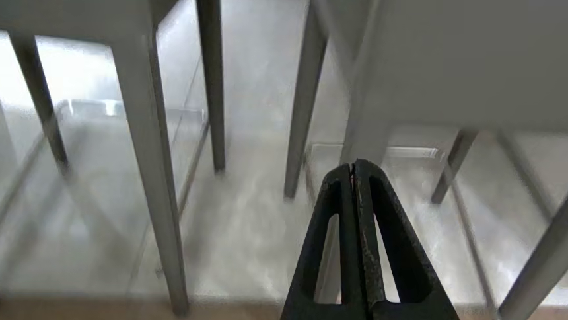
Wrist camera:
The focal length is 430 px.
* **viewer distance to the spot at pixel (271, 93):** 146 centimeters
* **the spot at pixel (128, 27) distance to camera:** 48 centimeters
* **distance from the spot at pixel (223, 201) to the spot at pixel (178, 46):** 83 centimeters
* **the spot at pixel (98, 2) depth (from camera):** 46 centimeters
